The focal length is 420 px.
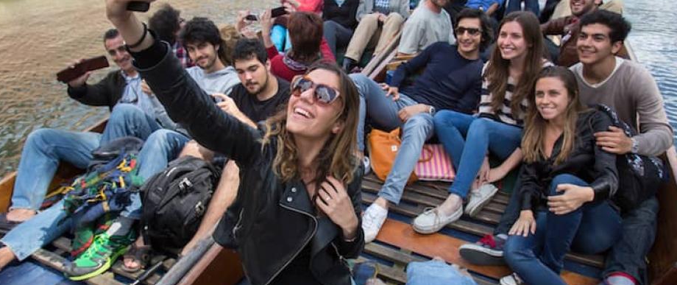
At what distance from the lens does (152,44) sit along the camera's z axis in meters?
0.94

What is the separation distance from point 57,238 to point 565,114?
290cm

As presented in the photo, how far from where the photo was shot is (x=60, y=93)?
636cm

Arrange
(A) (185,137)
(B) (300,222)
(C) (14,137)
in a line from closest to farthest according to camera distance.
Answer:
(B) (300,222) < (A) (185,137) < (C) (14,137)

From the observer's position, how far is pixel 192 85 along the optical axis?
1.03 metres

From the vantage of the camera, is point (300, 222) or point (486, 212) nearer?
point (300, 222)

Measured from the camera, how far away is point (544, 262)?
1.95m

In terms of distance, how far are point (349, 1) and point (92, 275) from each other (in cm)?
420

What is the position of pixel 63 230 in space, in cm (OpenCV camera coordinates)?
(-162, 51, 250)

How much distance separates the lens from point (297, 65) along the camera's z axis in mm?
3239

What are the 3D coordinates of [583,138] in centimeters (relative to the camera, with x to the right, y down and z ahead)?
(121, -2, 204)

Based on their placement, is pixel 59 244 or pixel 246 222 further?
pixel 59 244

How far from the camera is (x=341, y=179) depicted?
4.33 ft

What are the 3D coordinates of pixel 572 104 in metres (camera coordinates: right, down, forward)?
(1.18, -0.19, 2.09)

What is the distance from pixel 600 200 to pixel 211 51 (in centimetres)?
246

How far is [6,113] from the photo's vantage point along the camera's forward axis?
18.9 ft

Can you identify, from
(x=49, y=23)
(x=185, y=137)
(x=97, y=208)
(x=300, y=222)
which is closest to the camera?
(x=300, y=222)

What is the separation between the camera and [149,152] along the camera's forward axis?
2606mm

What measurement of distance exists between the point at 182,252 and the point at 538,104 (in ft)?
6.58

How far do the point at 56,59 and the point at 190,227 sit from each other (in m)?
7.23

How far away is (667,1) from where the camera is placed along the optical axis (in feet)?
27.1

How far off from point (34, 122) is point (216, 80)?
13.4 ft

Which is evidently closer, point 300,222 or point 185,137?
point 300,222
